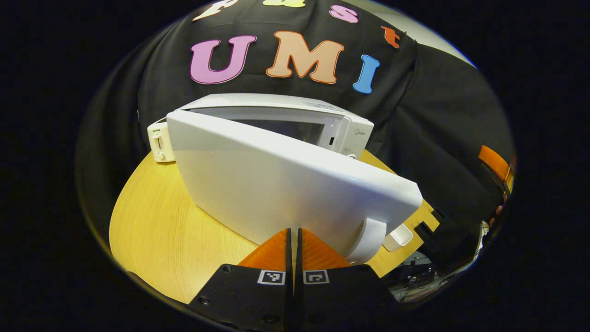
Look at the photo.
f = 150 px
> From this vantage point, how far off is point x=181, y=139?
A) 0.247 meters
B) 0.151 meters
B)
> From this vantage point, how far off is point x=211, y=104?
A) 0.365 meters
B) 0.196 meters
B)
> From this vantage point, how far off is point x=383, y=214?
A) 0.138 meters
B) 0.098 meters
B)
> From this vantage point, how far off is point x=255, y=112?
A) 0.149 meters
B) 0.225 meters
B)
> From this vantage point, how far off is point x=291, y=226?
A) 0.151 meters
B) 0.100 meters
A)
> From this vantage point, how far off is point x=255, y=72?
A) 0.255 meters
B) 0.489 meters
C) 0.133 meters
B)
